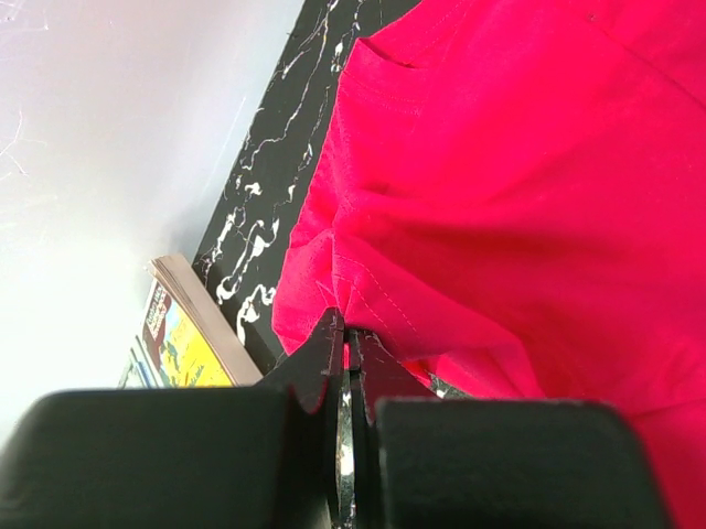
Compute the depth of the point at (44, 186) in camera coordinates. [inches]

Somewhere near 13.6 in.

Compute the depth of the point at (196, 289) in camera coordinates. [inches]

Somewhere near 16.7 in.

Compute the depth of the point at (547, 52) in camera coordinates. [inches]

Somewhere near 7.7 in.

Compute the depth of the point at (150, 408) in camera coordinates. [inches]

Somewhere near 1.4 in.

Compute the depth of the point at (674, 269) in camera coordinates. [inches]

Somewhere near 7.0 in.

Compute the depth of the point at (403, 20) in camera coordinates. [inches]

Somewhere near 9.6 in.

